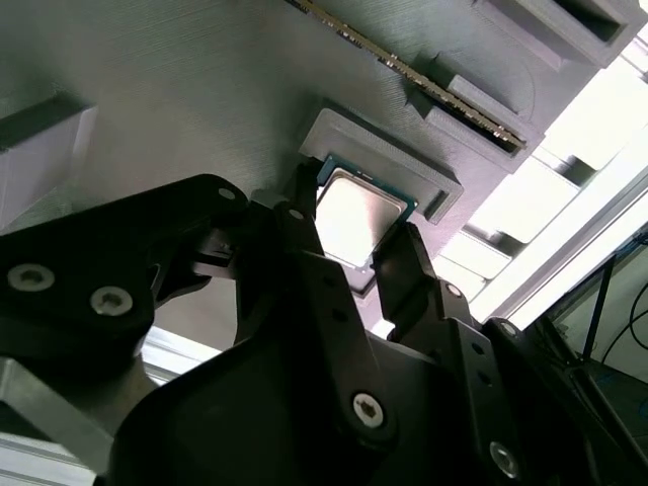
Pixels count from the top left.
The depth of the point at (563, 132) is 0.149 meters.
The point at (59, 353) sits 0.062 meters from the camera.
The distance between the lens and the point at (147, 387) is 0.068 meters.
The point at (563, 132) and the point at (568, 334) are 1.271 meters apart.
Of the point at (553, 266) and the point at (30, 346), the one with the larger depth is the point at (553, 266).
